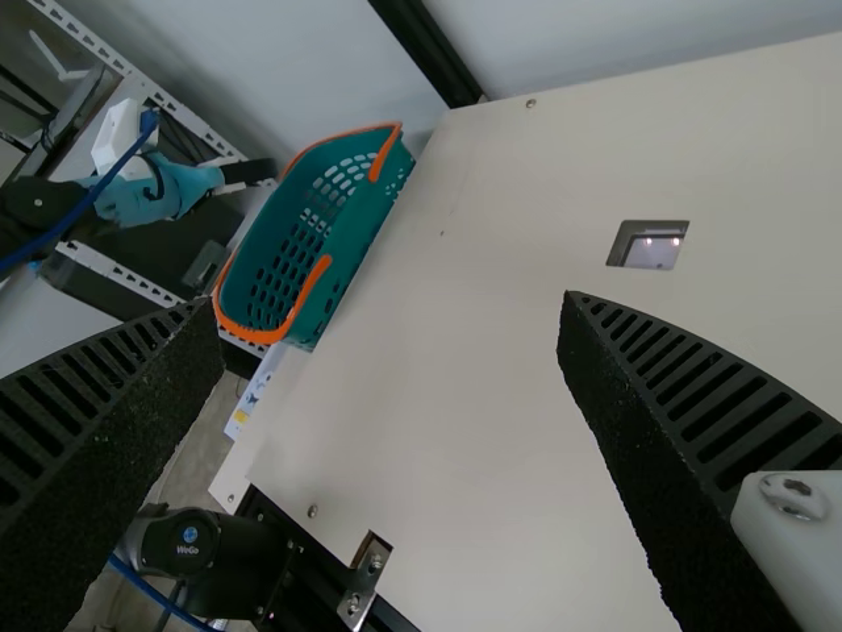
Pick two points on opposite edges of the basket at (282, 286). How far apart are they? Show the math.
Actual size ≈ 39.0 cm
Edges: (250, 341), (369, 127)
Size in the image = √((369 - 250)² + (341 - 127)²) = 245 px
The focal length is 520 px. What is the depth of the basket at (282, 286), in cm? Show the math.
Depth = focal length · actual size / size in the image = 520 · 39.0 / 245 = 82.8 cm
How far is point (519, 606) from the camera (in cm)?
38.0
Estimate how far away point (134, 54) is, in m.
1.235
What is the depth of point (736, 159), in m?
0.443
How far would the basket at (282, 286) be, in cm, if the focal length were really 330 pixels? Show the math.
Depth = focal length · actual size / size in the image = 330 · 39.0 / 245 = 52.5 cm
